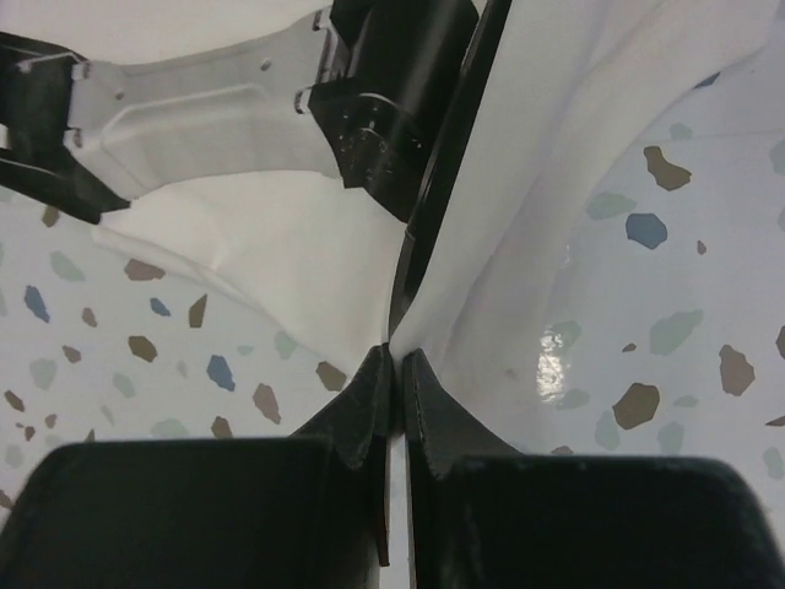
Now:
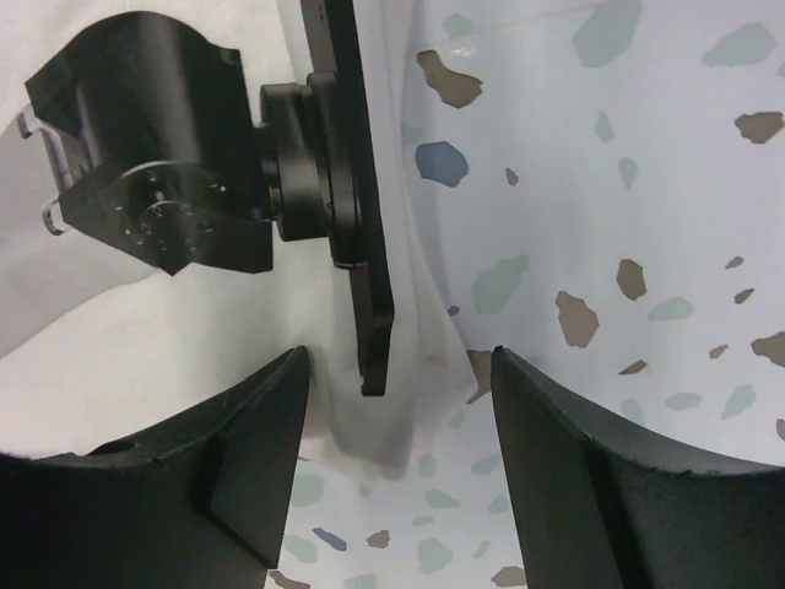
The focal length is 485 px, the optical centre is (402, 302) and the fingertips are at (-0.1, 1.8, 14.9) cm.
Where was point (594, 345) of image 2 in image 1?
[747, 395]
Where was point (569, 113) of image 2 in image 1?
[759, 205]
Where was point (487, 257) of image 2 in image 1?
[667, 307]
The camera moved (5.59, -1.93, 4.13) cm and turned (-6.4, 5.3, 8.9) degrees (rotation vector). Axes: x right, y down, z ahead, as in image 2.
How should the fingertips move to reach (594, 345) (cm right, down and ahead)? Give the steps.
Same point in image 1: (747, 395)
Lens distortion: small
Corrected for the turn = (747, 395) rotated by (6.4, -5.3, -8.9) degrees = (686, 289)
Parallax in x = 686 − 594 = 92 px
Pixels from centre = 686 − 402 = 284 px
Depth = (focal length × move right − pixels from centre × move ahead) ÷ parallax = (485 × 5.59 − 284 × 4.13) ÷ 92 = (2711.15 − 1172.92) ÷ 92 = 1538.23 ÷ 92 = 16.7 cm
Right of the camera = (x − centre x) × depth ÷ focal length = (594 − 402) × 16.7 ÷ 485 = 6.6 cm
Down from the camera = (y − centre y) × depth ÷ focal length = (345 − 302) × 16.7 ÷ 485 = 1.5 cm
Offset = (right, down, depth) − fingertips = (6.6, 1.5, 16.7) − (-0.1, 1.8, 14.9) = (6.7, -0.3, 1.8) cm
Between the fingers? no
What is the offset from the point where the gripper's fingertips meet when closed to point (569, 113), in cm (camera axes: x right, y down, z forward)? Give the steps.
Same point in image 1: (759, 205)
Lens distortion: small
Corrected for the turn = (759, 205) rotated by (6.4, -5.3, -8.9) degrees = (682, 105)
Parallax in x = 682 − 569 = 113 px
Pixels from centre = 682 − 402 = 280 px
Depth = (focal length × move right − pixels from centre × move ahead) ÷ parallax = (485 × 5.59 − 280 × 4.13) ÷ 113 = (2711.15 − 1156.4) ÷ 113 = 1554.75 ÷ 113 = 13.8 cm
Right of the camera = (x − centre x) × depth ÷ focal length = (569 − 402) × 13.8 ÷ 485 = 4.8 cm
Down from the camera = (y − centre y) × depth ÷ focal length = (113 − 302) × 13.8 ÷ 485 = -5.4 cm
Offset = (right, down, depth) − fingertips = (4.8, -5.4, 13.8) − (-0.1, 1.8, 14.9) = (4.9, -7.2, -1.1) cm
Between the fingers? no
